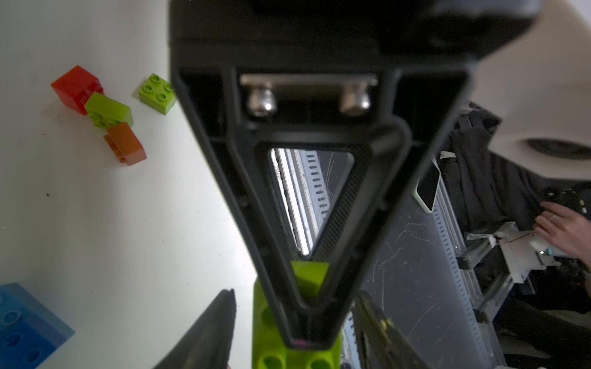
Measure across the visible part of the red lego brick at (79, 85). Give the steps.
Real span ≈ 3.8 cm
Endpoints: (64, 104), (89, 73)
Span in pixels = √((89 - 64)² + (104 - 73)²) = 40 px
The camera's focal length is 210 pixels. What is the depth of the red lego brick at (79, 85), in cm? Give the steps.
Depth = focal length · real span / span in pixels = 210 · 3.8 / 40 = 19.9 cm
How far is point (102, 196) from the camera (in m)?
0.22
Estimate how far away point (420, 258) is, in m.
0.47
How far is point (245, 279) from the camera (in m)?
0.27
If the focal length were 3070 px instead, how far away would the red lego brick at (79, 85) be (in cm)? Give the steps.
Depth = focal length · real span / span in pixels = 3070 · 3.8 / 40 = 291.6 cm
